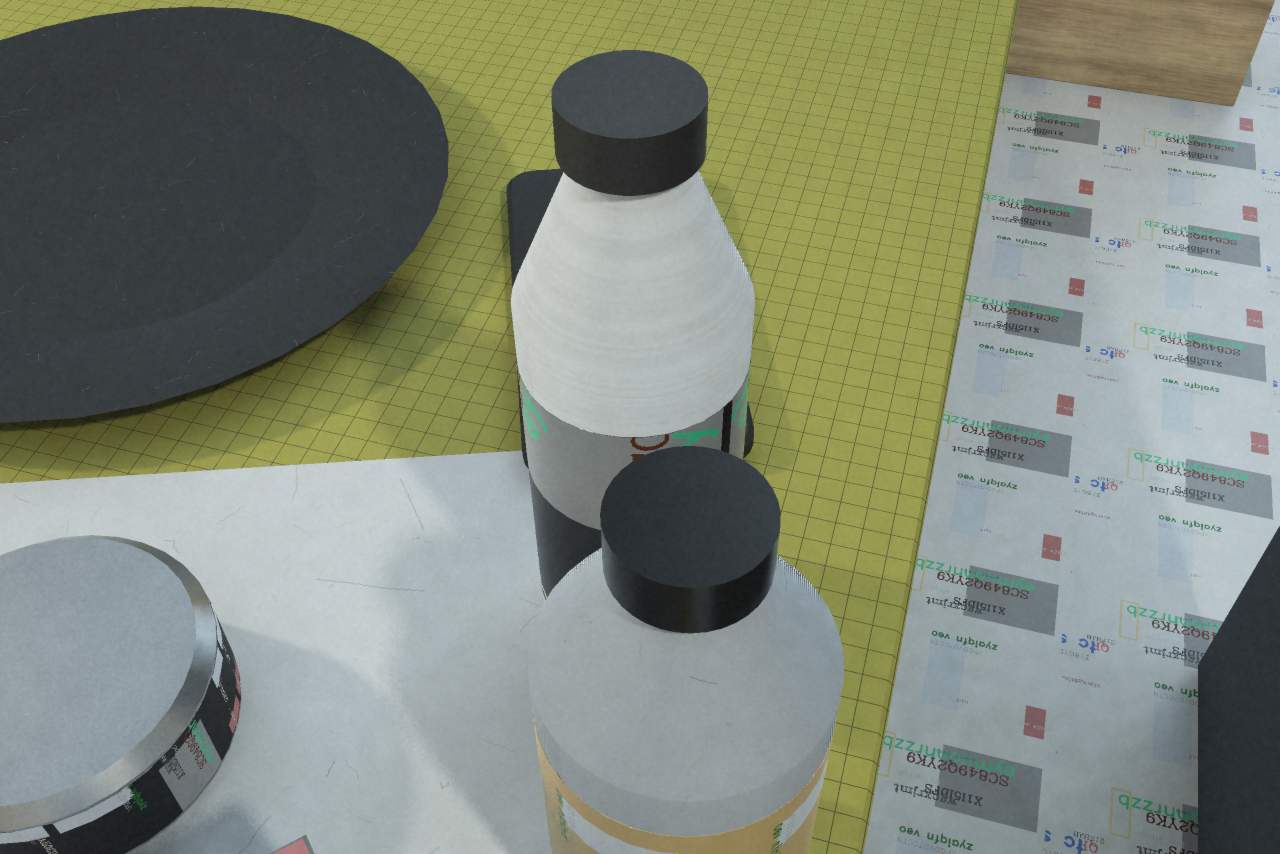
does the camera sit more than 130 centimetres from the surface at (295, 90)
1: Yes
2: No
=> 2
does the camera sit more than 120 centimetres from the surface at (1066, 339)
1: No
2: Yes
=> 2
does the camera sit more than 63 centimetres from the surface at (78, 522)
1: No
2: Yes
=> 1
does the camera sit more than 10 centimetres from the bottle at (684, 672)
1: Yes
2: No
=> 1
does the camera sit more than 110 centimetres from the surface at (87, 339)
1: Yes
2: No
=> 2
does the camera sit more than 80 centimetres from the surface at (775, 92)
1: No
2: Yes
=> 1
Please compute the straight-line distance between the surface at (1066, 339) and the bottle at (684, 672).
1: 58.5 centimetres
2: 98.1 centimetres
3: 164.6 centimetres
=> 3
